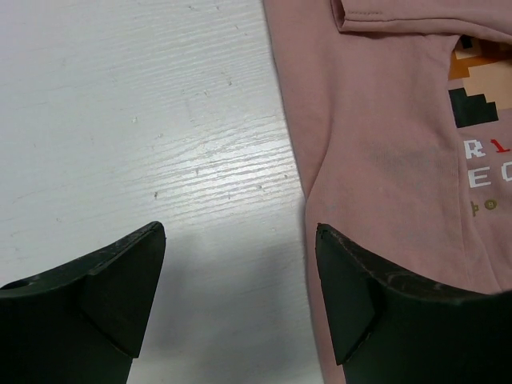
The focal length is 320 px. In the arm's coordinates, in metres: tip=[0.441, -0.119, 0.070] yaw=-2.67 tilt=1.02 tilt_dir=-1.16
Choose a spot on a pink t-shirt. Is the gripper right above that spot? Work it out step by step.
Pink t-shirt: pixel (398, 118)
Going straight down, the gripper lands at: (234, 231)
Offset right in the image ≈ 0.110 m
Offset up in the image ≈ 0.076 m
Image right, in the arm's axes = (cos(yaw), sin(yaw)) = (cos(-2.67), sin(-2.67)) = (-0.891, -0.454)
Image up, in the arm's axes = (-sin(yaw), cos(yaw)) = (0.454, -0.891)
Move = offset right × image right + offset up × image up = 0.110 × (-0.891, -0.454) + 0.076 × (0.454, -0.891) = (-0.064, -0.118) m
Target = tip + move = (0.441, -0.119) + (-0.064, -0.118) = (0.377, -0.237) m
Length of the move = √((-0.064)² + (-0.118)²) = 0.134 m
Lined up (within 0.02 m)? 0.134 ≥ 0.02, so no
